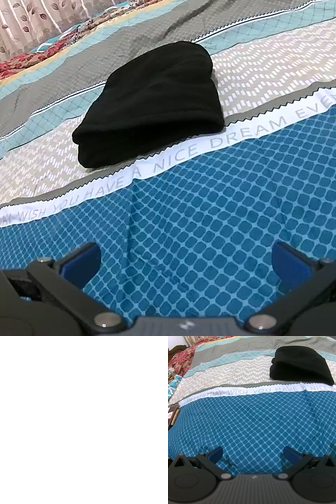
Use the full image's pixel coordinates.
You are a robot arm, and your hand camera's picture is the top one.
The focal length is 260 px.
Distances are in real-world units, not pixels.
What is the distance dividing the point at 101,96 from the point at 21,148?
374 millimetres

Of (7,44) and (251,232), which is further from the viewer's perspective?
(7,44)

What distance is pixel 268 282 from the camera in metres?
0.16

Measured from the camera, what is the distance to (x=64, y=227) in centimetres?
32.0

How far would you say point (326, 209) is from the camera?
0.582 ft

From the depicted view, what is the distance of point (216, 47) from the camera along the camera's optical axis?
538 mm

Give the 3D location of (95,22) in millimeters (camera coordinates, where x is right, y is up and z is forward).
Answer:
(-326, 643, 1001)

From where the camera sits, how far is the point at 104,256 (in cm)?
25.4

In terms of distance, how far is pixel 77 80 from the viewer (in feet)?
2.23

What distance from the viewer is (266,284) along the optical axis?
0.537ft

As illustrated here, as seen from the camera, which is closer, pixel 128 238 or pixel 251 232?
pixel 251 232

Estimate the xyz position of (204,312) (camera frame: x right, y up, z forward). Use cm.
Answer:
(2.5, -10.2, 16.4)

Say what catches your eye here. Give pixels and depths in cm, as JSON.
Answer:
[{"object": "pants", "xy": [152, 104], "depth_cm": 32.8}]

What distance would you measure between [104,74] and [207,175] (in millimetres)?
508

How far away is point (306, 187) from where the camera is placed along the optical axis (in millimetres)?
201

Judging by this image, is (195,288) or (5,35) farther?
(5,35)

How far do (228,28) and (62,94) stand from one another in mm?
472

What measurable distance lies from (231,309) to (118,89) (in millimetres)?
371
